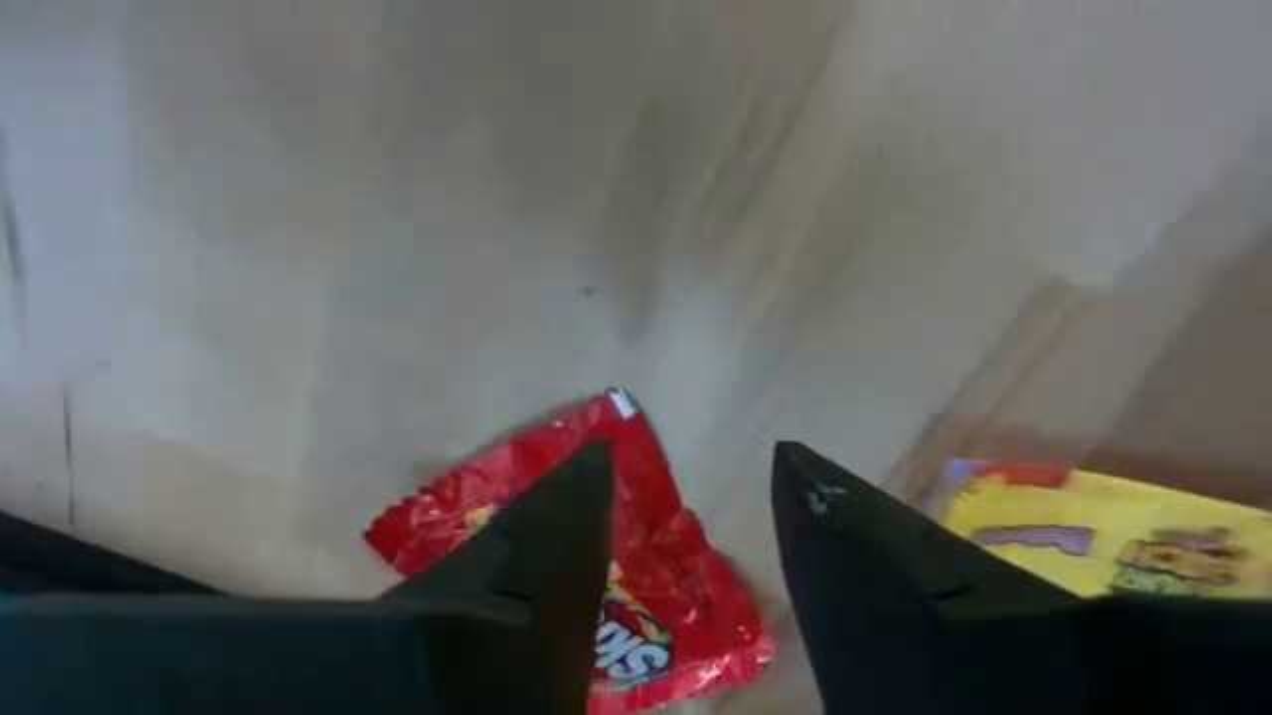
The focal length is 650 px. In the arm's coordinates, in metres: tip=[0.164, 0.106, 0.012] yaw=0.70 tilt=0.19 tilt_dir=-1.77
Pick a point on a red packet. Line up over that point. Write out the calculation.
Red packet: pixel (668, 559)
Spot straight below the gripper: (709, 393)
Gap right in the picture ~ -0.007 m
Gap up in the picture ~ -0.044 m
Picture right, in the arm's axes = (cos(yaw), sin(yaw)) = (cos(0.70), sin(0.70)) = (0.765, 0.644)
Picture up, in the arm's axes = (-sin(yaw), cos(yaw)) = (-0.644, 0.765)
Move = gap right * picture right + gap up * picture up = -0.007 * (0.765, 0.644) + (-0.044) * (-0.644, 0.765) = (0.023, -0.038) m
Target = tip + move = (0.164, 0.106) + (0.023, -0.038) = (0.187, 0.068) m
Distance to move = sqrt(0.023**2 + (-0.038)**2) = 0.044 m
Lined up to begin with (within 0.02 m)? 0.044 >= 0.02, so no
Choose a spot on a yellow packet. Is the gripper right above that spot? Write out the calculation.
Yellow packet: pixel (1104, 537)
Spot straight below the gripper: (709, 393)
Gap right in the picture ~ 0.082 m
Gap up in the picture ~ -0.023 m
Picture right, in the arm's axes = (cos(yaw), sin(yaw)) = (cos(0.70), sin(0.70)) = (0.765, 0.644)
Picture up, in the arm's axes = (-sin(yaw), cos(yaw)) = (-0.644, 0.765)
Move = gap right * picture right + gap up * picture up = 0.082 * (0.765, 0.644) + (-0.023) * (-0.644, 0.765) = (0.078, 0.035) m
Target = tip + move = (0.164, 0.106) + (0.078, 0.035) = (0.242, 0.141) m
Distance to move = sqrt(0.078**2 + 0.035**2) = 0.085 m
Lined up (within 0.02 m)? 0.085 >= 0.02, so no
